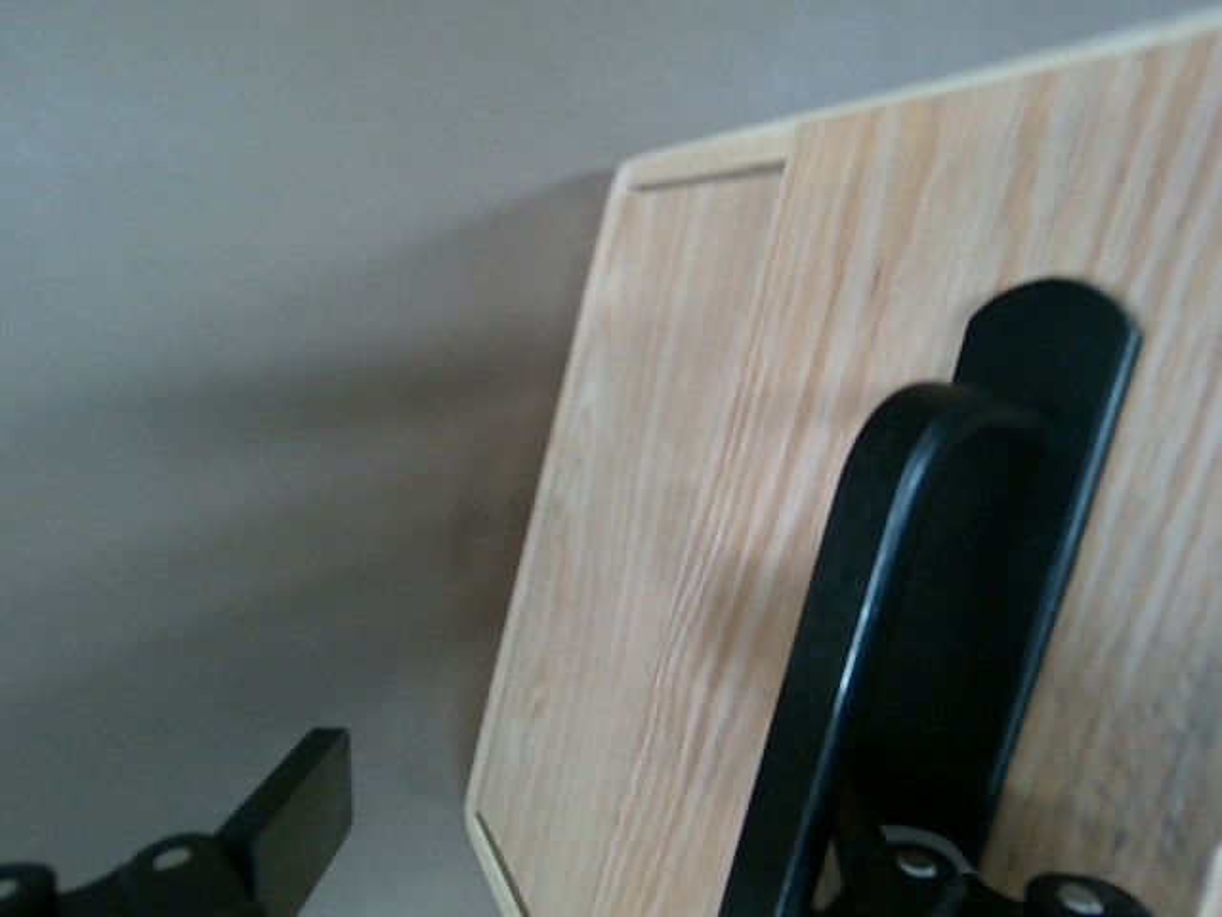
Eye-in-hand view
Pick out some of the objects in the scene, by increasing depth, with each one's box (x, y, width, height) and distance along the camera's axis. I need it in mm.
- black door handle: [722, 281, 418, 636], 144 mm
- wooden sliding door box: [468, 13, 754, 904], 230 mm

